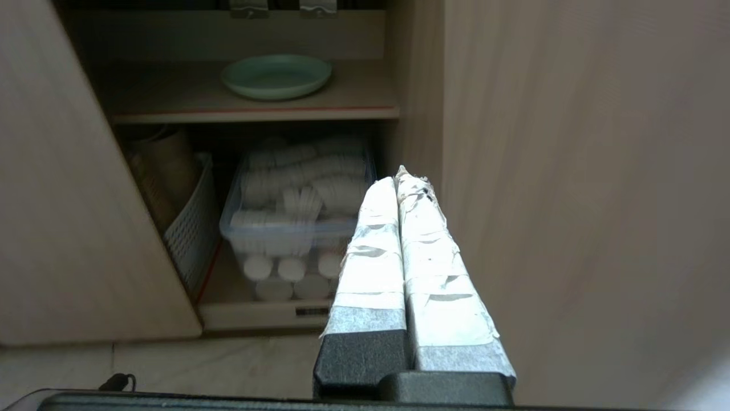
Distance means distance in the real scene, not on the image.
How much is the distance from the point at (21, 349) to the point at (593, 210)? 109.6 centimetres
Please report the distance between the lens and the point at (484, 161). 29.3 centimetres
Where along the depth axis is the point at (21, 349), counting from the camera? 78.3 centimetres
Is the point at (336, 91) less than 87 centimetres away from where the picture was taken? (Y/N) Y
Estimate the distance that separates the point at (545, 264) and the point at (484, 161). 10.0 centimetres
Is the point at (545, 264) or the point at (461, 109) the nearer one? the point at (545, 264)
Camera distance of the point at (97, 353)? 78.2 centimetres
What's the camera depth reading for the point at (593, 210)? 18.1 centimetres
